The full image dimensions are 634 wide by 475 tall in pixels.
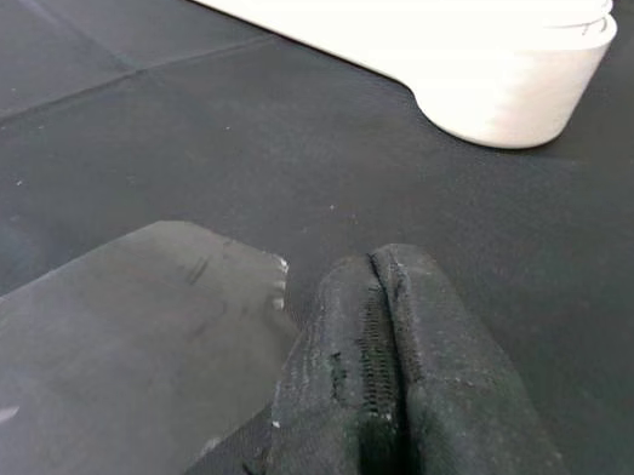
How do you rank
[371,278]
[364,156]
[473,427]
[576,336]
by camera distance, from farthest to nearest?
[364,156] → [576,336] → [371,278] → [473,427]

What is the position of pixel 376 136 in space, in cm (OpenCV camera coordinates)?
(2.4, -4.1, 20.0)

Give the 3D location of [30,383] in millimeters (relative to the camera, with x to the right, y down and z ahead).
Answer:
(-58, 30, 104)

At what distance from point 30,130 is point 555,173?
21.4cm

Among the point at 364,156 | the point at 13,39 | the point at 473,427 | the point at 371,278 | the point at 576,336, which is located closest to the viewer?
the point at 473,427

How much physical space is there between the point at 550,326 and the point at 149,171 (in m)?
0.151

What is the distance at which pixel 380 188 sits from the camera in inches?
6.99

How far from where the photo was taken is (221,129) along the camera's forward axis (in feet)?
0.705

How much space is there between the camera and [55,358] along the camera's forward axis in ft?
0.329

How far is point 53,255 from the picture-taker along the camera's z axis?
128 millimetres

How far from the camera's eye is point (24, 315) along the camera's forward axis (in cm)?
10.9

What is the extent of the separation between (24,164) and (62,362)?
0.130 metres

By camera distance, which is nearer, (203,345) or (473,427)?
(473,427)

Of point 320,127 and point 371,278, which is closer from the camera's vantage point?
point 371,278

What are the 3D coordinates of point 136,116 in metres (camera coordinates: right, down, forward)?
(-0.079, -0.053, 0.220)

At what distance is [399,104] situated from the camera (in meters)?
0.214

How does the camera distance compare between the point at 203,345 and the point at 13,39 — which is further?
the point at 13,39

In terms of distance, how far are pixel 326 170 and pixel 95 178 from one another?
87 mm

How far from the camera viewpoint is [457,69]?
0.617 feet

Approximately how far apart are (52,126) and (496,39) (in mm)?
186

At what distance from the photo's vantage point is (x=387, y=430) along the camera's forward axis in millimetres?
70

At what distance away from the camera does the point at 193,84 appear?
239 mm

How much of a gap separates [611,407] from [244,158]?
0.507ft
